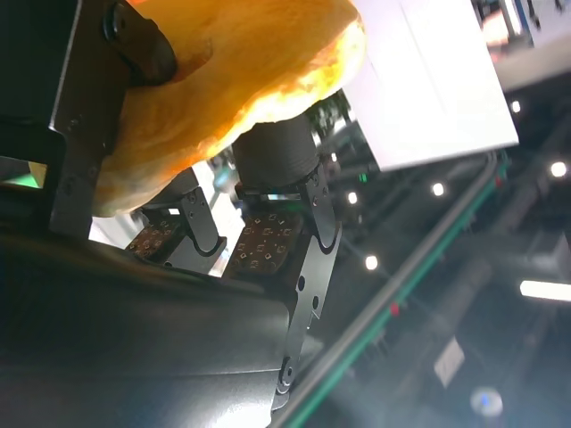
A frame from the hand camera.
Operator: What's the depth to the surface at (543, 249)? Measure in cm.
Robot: Seen from the camera, the surface at (543, 249) lies at a depth of 302.1 cm.
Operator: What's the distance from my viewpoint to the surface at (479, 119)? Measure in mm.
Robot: From where the picture was taken, the surface at (479, 119) is about 2148 mm away.
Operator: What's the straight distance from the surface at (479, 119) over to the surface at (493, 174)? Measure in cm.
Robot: The segment joining the surface at (479, 119) and the surface at (493, 174) has a length of 206.4 cm.
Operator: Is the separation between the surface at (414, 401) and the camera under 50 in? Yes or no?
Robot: No.
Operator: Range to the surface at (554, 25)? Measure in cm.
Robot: The surface at (554, 25) sits 366.6 cm from the camera.
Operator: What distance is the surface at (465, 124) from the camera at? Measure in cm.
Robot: The surface at (465, 124) is at a depth of 222.3 cm.
